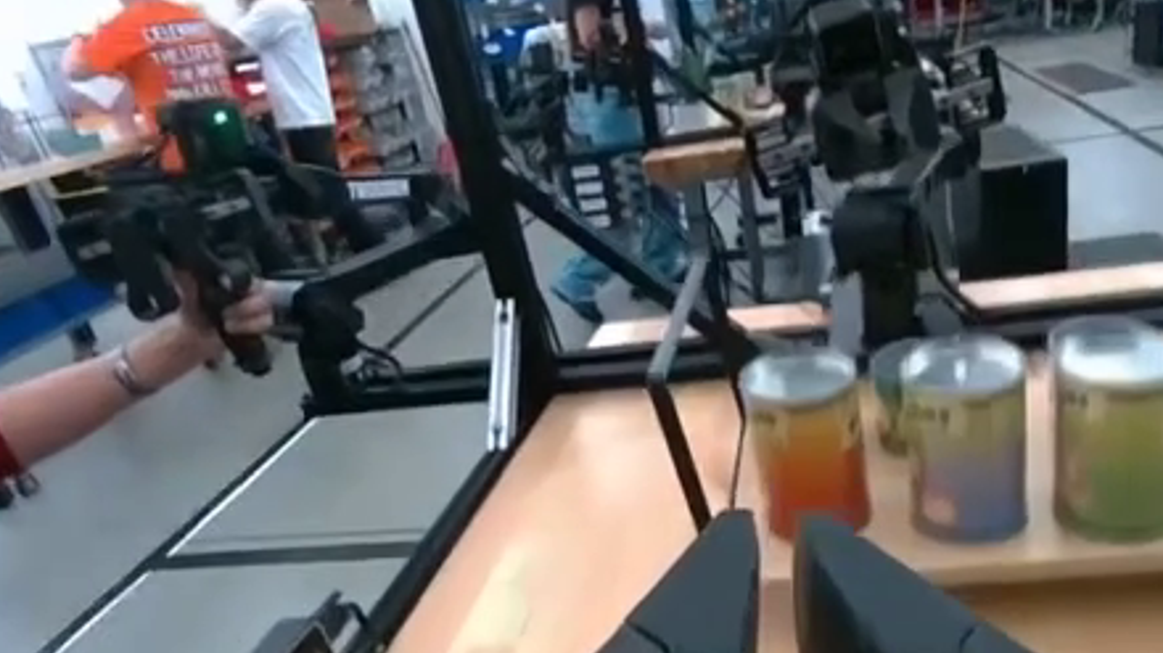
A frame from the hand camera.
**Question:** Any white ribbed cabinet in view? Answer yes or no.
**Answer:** No

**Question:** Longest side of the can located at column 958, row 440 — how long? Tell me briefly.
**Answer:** Roughly 4.5 inches at its longest.

